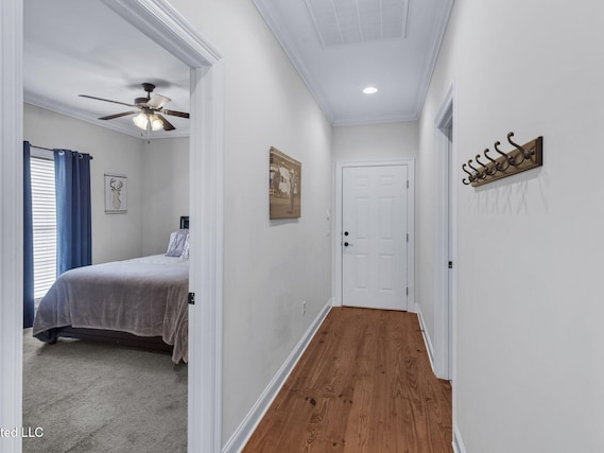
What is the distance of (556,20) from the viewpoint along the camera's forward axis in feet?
2.75

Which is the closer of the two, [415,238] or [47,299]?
[47,299]

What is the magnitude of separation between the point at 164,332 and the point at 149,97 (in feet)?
8.11

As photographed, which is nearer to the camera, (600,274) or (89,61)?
(600,274)

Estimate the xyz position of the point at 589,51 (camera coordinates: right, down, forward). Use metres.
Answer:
(0.55, -0.34, 0.70)

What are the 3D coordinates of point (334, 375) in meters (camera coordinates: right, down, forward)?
(0.26, 1.19, 2.81)

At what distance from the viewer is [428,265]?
3.47 meters

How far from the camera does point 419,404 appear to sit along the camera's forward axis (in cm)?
240

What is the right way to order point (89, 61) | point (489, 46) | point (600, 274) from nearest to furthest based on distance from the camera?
point (600, 274) < point (489, 46) < point (89, 61)

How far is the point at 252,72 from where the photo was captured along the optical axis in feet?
6.85

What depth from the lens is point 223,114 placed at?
1.69 m

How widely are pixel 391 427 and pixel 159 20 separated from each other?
2.38m

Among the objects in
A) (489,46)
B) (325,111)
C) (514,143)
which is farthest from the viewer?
(325,111)

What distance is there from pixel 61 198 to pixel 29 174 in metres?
0.53

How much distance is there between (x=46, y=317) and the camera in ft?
10.9

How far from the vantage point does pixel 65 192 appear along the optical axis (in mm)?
4374

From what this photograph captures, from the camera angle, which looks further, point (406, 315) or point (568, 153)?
point (406, 315)

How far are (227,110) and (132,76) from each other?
2377 mm

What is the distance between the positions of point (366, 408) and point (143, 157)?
5.15 m

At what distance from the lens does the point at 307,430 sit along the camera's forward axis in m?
2.08

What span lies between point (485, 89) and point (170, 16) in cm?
125

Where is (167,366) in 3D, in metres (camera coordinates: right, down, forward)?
(-1.16, 1.20, 2.96)

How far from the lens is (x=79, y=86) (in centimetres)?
370
